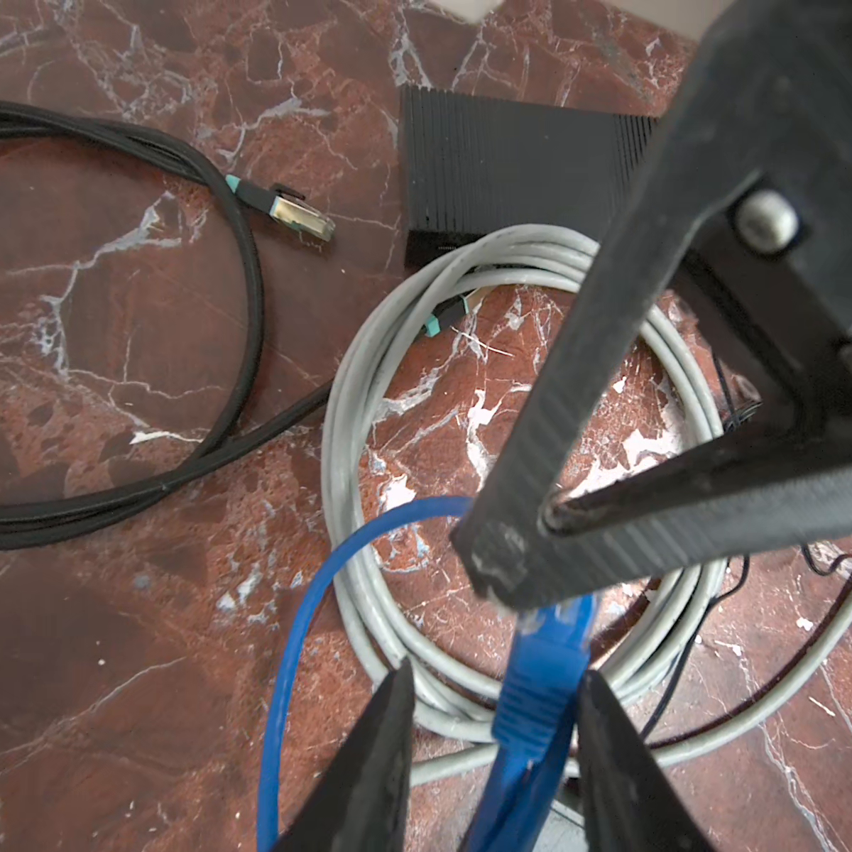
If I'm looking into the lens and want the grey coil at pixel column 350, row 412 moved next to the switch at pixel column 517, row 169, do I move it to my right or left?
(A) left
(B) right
A
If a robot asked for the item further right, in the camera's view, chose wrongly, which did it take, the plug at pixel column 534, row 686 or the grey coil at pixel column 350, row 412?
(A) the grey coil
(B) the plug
A
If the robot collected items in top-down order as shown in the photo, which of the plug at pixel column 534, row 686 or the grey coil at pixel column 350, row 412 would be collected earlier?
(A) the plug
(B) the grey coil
B
